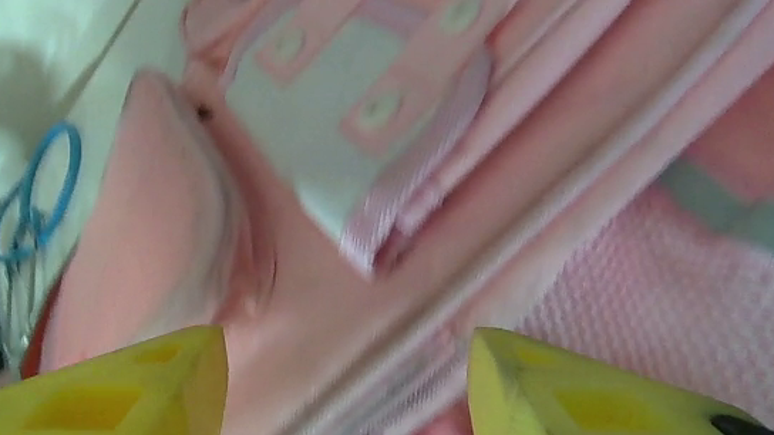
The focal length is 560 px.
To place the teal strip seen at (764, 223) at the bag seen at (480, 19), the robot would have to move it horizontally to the left in the image.
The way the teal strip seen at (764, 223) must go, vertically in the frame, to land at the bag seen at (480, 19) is up.
